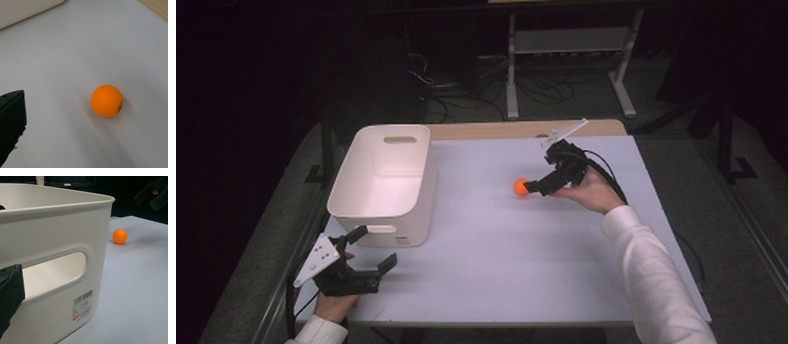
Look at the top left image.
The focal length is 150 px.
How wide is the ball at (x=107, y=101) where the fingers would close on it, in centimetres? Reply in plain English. To fit around the ball at (x=107, y=101), the fingers should spread 3.8 centimeters.
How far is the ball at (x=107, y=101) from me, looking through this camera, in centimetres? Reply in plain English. The ball at (x=107, y=101) sits 17.4 centimeters from the camera.
